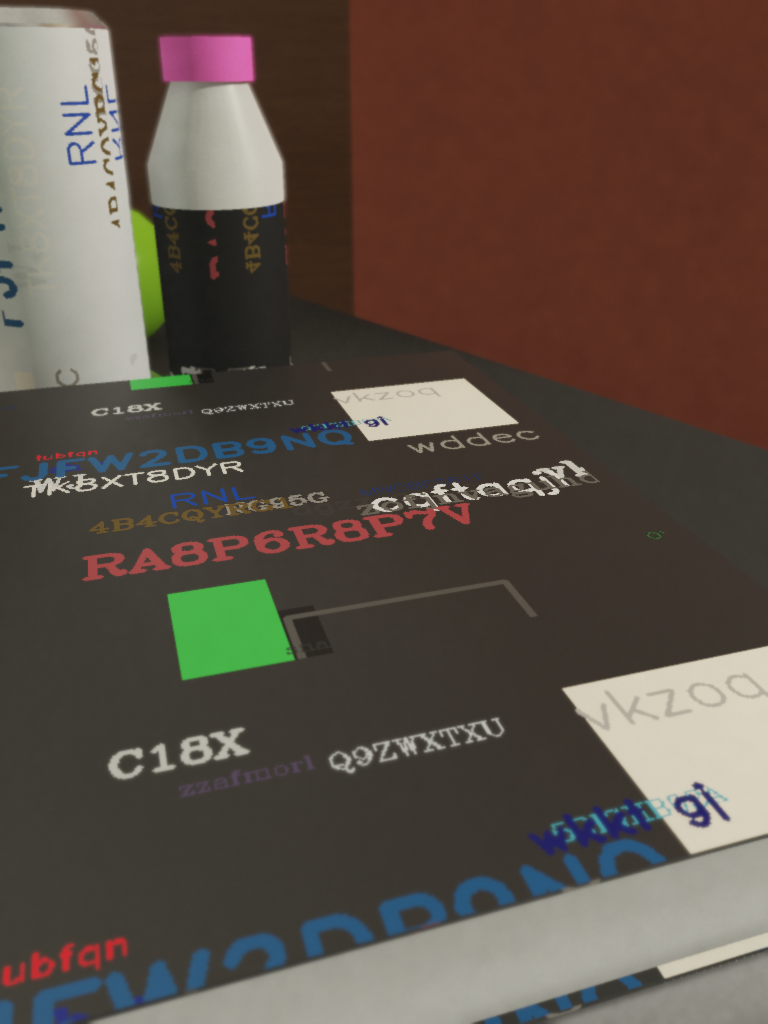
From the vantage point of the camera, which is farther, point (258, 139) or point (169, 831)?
point (258, 139)

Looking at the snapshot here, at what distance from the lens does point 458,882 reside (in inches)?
4.52

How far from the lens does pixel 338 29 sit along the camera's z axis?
2968 mm

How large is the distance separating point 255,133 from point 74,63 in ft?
0.199

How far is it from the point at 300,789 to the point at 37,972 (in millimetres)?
40

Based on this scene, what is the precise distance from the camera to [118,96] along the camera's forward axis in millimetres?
2820

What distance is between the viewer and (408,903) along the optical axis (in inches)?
4.40

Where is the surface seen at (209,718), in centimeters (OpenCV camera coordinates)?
(-2.8, 3.3, 14.3)

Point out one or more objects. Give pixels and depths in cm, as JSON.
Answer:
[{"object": "bottle", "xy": [218, 213], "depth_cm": 30.0}]

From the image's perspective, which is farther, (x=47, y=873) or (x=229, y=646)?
(x=229, y=646)

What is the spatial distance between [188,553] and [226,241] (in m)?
0.152

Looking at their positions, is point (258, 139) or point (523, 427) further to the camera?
point (258, 139)

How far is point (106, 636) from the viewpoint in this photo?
16.4 centimetres

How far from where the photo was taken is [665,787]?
130 millimetres

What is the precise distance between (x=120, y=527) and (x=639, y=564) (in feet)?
0.375

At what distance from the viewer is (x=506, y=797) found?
0.128 metres

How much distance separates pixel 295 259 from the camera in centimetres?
323.9

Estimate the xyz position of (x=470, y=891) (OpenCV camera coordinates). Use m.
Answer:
(0.011, 0.048, 0.113)
